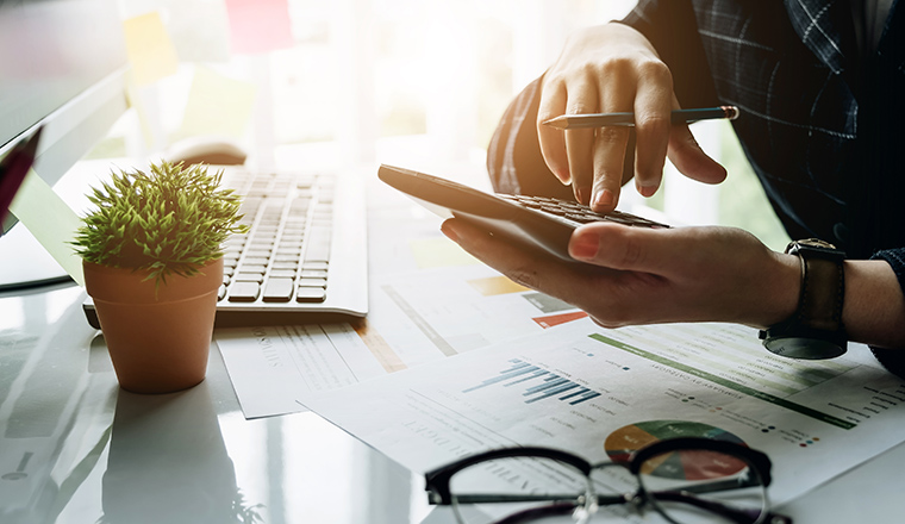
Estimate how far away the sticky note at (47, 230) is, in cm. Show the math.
Edges: (12, 201), (84, 280)
Physical size ≈ 8.5 cm
Size in pixels = √((84 − 12)² + (280 − 201)²) = 107 px
Focal length ≈ 700 px
Distance from the camera = focal length × physical size ÷ size in pixels = 700 × 8.5 ÷ 107 = 55.6 cm
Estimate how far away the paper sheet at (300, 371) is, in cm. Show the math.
Edges: (229, 378), (374, 356)
Physical size ≈ 11.6 cm
Size in pixels = √((374 − 229)² + (378 − 356)²) = 147 px
Distance from the camera = focal length × physical size ÷ size in pixels = 700 × 11.6 ÷ 147 = 55.2 cm
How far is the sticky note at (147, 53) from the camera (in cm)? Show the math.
Edges: (138, 15), (156, 81)
Physical size ≈ 12.7 cm
Size in pixels = √((156 − 138)² + (81 − 15)²) = 68 px
Distance from the camera = focal length × physical size ÷ size in pixels = 700 × 12.7 ÷ 68 = 130.7 cm
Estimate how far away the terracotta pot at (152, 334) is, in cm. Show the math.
Edges: (84, 279), (222, 279)
Physical size ≈ 9.6 cm
Size in pixels = 222 − 84 = 138 px
Distance from the camera = focal length × physical size ÷ size in pixels = 700 × 9.6 ÷ 138 = 48.7 cm
